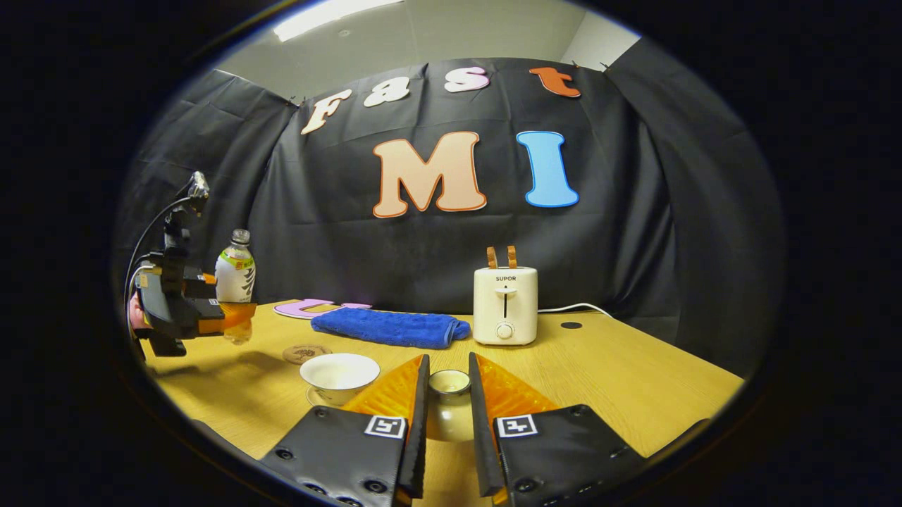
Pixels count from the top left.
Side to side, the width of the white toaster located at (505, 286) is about 12.9 cm.
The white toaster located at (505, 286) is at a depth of 41.6 cm.
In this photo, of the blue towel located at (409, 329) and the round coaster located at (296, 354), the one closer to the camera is the round coaster.
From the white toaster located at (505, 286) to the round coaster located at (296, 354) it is 43.4 cm.
